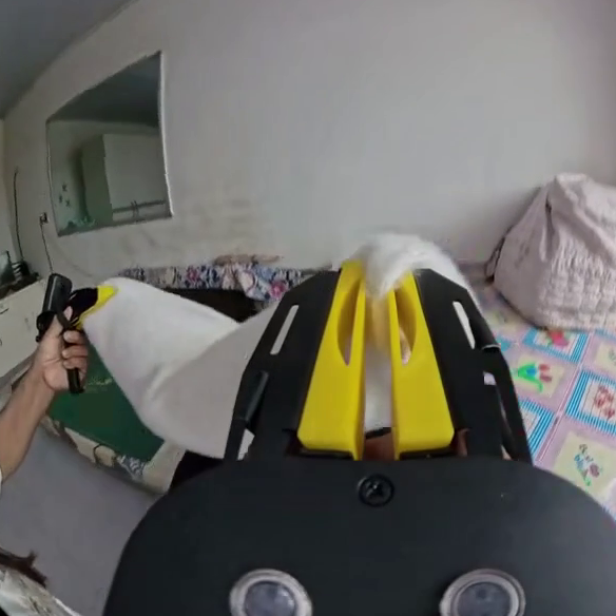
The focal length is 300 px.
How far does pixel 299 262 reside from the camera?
1.763 metres

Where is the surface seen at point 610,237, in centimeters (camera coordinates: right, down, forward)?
(119.1, -24.7, 75.0)

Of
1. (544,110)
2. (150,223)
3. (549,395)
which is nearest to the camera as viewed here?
(549,395)

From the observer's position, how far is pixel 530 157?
1062mm

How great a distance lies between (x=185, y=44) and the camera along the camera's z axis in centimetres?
135.9

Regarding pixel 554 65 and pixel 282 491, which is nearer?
pixel 282 491

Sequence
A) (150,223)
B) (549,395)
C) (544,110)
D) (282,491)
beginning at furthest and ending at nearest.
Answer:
(150,223) → (544,110) → (549,395) → (282,491)

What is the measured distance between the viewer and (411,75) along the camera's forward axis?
109.0 cm

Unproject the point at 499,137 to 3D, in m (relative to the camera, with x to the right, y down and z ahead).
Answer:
(0.899, -0.826, 1.080)

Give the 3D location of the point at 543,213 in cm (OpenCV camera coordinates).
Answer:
(102.9, -40.3, 98.9)

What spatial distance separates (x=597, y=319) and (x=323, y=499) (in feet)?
4.574

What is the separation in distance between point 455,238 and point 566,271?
2.038 ft

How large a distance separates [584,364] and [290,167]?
5.338 feet

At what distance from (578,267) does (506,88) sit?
94.6 cm

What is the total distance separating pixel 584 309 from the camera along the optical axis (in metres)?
0.853

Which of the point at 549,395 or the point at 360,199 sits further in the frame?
the point at 360,199

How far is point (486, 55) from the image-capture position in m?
0.908

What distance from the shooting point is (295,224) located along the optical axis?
165.7 centimetres

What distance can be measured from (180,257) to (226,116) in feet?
3.260

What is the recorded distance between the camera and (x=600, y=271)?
0.794 meters

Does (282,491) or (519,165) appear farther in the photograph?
(519,165)

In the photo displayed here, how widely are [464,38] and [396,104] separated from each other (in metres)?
0.506

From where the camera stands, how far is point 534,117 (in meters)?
0.965
